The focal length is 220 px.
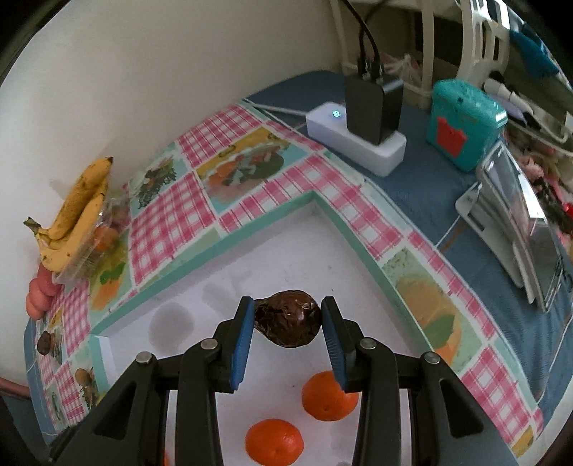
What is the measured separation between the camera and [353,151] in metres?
0.204

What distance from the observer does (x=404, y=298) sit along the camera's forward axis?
0.147m

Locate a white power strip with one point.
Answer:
(355, 143)

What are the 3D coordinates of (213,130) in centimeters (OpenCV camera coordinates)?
(-11.6, -18.7, 30.7)

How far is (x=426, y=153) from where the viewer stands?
7.83 inches

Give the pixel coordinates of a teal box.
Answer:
(466, 124)

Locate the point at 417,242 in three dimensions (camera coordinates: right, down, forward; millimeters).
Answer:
(112, -3, 162)

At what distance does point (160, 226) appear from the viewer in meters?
0.233

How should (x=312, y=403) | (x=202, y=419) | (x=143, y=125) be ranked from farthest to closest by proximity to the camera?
(x=143, y=125) → (x=312, y=403) → (x=202, y=419)

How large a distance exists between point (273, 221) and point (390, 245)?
0.323 feet

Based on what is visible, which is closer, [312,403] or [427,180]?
[312,403]

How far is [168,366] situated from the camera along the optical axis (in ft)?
0.211

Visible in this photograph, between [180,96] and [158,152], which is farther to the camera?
[158,152]

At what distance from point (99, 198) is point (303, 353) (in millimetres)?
324

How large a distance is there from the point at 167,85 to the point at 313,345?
0.419m

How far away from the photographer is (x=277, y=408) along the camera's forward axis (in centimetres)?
13.1

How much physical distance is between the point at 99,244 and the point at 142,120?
22.0 centimetres

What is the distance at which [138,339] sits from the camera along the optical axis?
17.8cm

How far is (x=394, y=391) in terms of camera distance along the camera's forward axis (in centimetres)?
4.8
